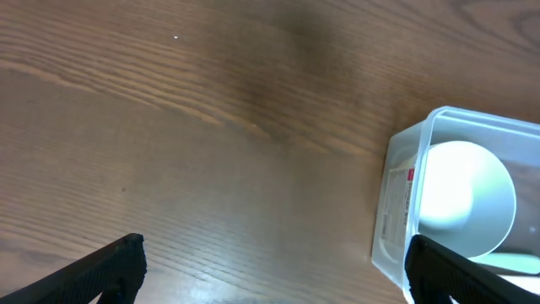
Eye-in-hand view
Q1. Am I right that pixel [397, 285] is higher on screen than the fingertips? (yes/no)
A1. No.

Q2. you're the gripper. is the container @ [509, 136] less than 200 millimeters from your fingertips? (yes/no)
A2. no

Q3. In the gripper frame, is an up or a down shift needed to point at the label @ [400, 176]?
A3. It's down.

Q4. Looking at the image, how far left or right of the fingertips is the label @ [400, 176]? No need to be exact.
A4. From here, 0.13 meters to the right.

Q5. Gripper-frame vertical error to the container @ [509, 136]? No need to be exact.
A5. You'd move 0.04 meters down.

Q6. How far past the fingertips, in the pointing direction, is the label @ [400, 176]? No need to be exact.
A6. 0.18 meters forward.

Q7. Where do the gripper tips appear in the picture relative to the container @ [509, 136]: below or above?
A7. In the picture, the gripper tips are below the container @ [509, 136].

